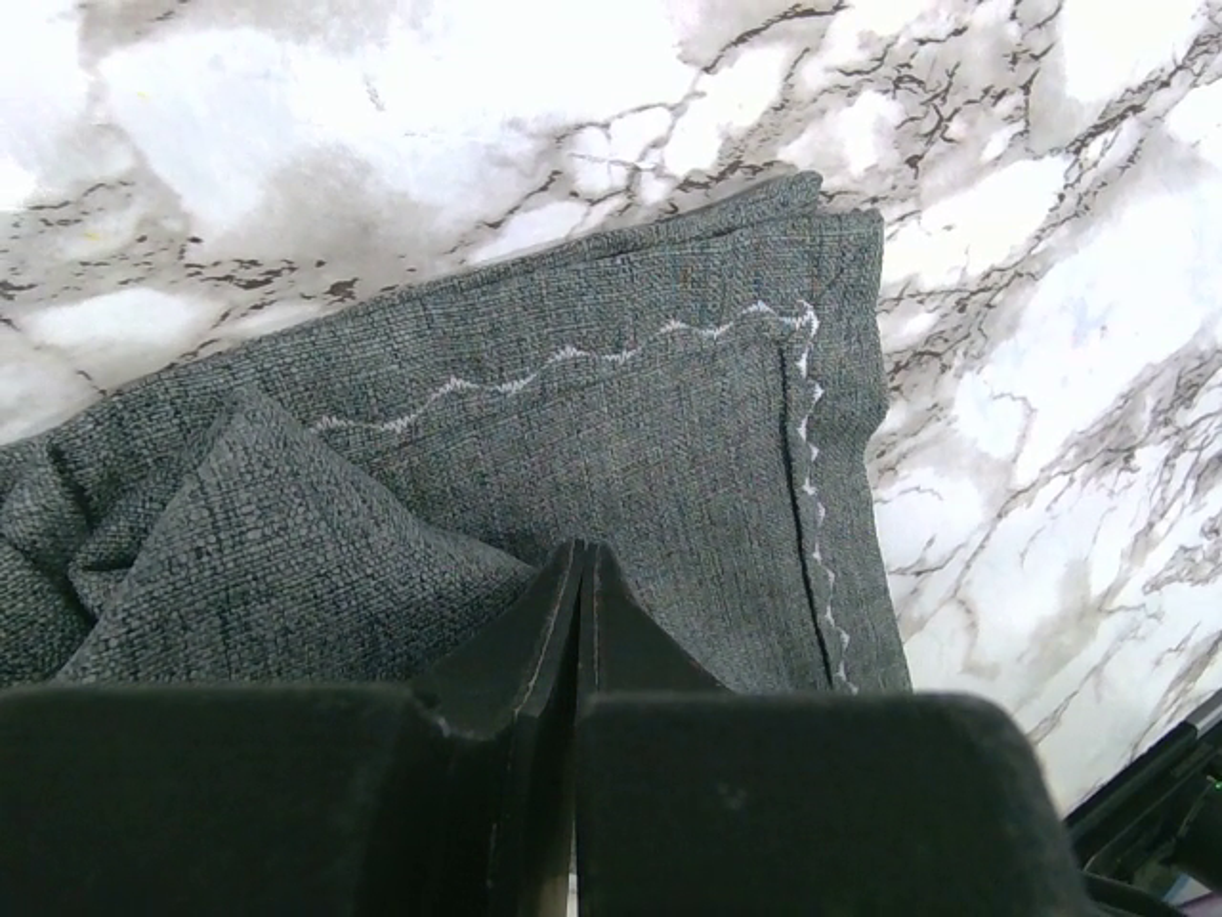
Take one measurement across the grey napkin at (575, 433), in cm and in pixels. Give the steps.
True size ≈ 17.0 cm
Endpoints: (50, 433), (871, 433)
Size in the image = 871 - 50 = 821 px
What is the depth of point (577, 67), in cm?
13.2
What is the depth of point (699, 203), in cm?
15.2
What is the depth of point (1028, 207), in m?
0.202
